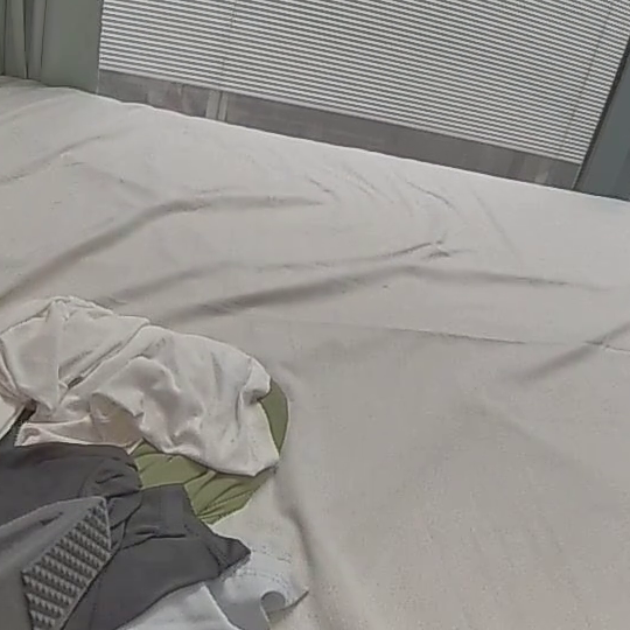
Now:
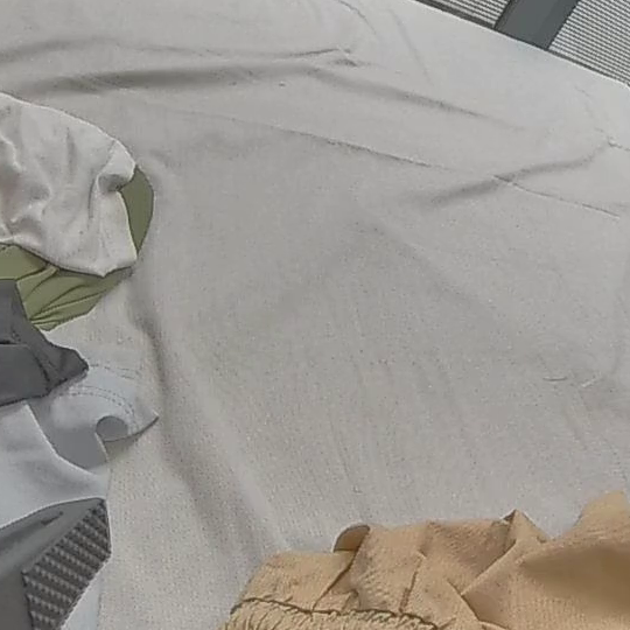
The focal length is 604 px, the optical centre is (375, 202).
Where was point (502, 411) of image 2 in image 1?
[609, 562]
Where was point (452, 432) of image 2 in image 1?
[563, 585]
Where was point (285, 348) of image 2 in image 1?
[410, 525]
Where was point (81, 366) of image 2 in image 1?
[243, 552]
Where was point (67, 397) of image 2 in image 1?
[235, 577]
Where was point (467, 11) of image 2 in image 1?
[551, 161]
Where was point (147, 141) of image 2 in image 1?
[277, 354]
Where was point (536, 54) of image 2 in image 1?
[615, 207]
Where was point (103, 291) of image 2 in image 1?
[254, 488]
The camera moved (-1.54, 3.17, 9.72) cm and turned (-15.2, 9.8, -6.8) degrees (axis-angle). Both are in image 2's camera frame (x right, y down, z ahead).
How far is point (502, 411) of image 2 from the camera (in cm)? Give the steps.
In image 1: (609, 562)
Lens distortion: too large to triangulate
Depth by eye ≈ 49.6 cm
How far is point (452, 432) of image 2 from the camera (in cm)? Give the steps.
In image 1: (563, 585)
Lens distortion: too large to triangulate
Depth by eye ≈ 45.6 cm
